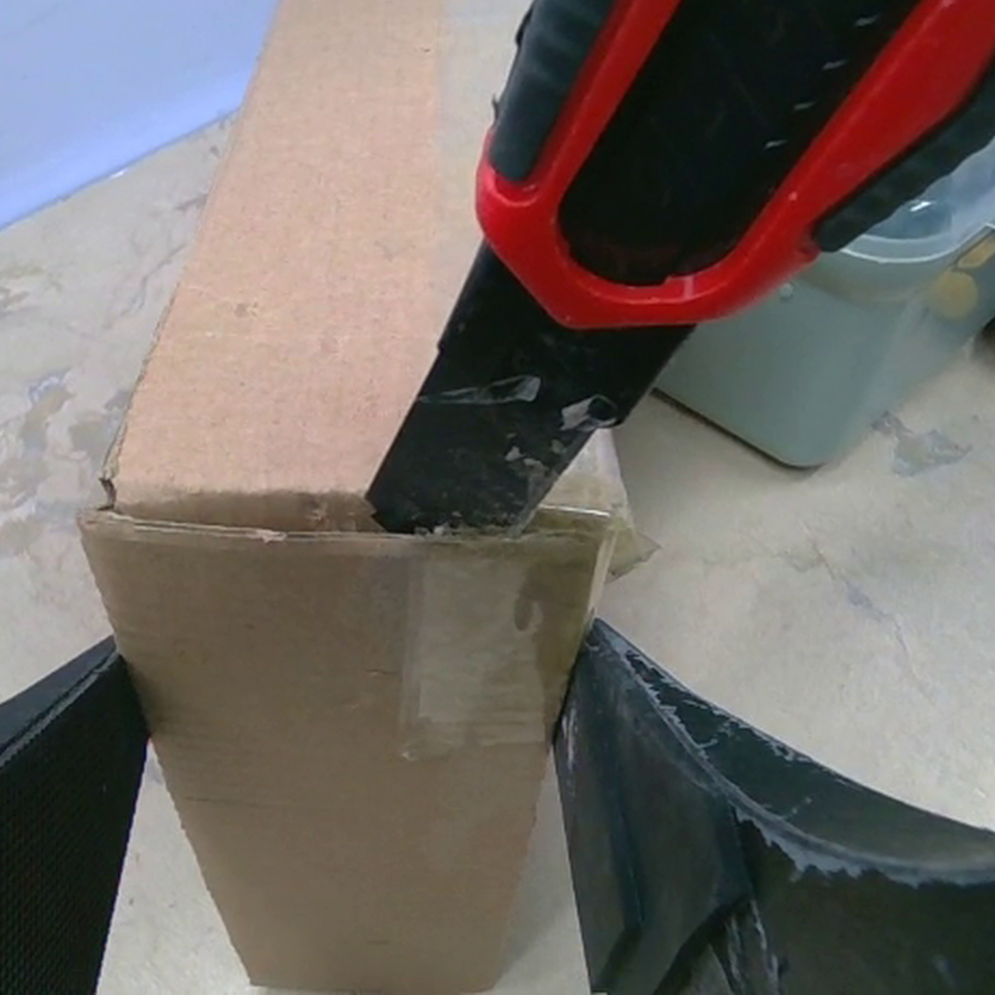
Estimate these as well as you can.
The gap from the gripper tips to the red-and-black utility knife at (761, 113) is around 4 in.
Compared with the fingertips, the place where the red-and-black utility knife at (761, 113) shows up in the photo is higher.
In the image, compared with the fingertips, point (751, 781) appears lower.
